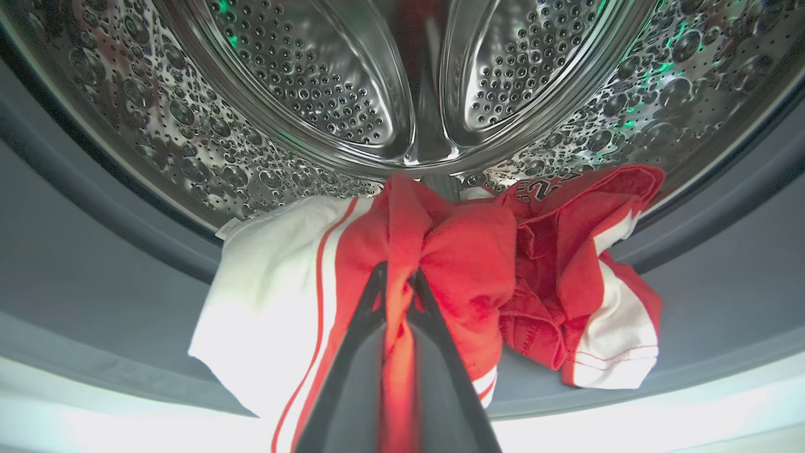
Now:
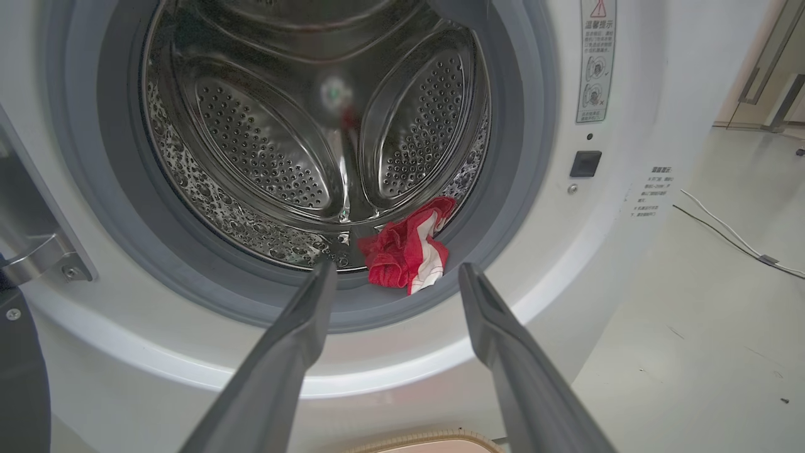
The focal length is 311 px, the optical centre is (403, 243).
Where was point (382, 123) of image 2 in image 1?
[482, 4]
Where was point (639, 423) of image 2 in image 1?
out of view
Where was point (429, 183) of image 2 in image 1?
[543, 105]
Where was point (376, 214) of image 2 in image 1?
[455, 153]
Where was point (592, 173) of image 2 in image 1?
out of view
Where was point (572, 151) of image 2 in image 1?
out of view
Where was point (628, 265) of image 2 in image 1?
out of view
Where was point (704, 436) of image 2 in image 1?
out of view
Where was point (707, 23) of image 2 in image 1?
out of view
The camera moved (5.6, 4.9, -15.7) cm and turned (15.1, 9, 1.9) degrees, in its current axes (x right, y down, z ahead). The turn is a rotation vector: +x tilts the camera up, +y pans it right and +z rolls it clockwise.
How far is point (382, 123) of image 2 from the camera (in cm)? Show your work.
Match in image 1: (482, 4)
Lens distortion: small
Without the rotation = (482, 4) rotated by (-15.1, -9, -1.9) degrees = (419, 117)
Parallax in x = 419 − 382 = 37 px
Pixels from centre = 419 − 403 = 16 px
Depth = (focal length × move right − pixels from centre × move ahead) / parallax = (311 × 5.6 − 16 × (-15.7)) / 37 = (1741.6 − (-251.2)) / 37 = 1992.8 / 37 = 53.9 cm
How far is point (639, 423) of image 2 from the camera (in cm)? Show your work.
Match in image 1: out of view, so can't triangulate
Depth by eye ≈ 52.9 cm
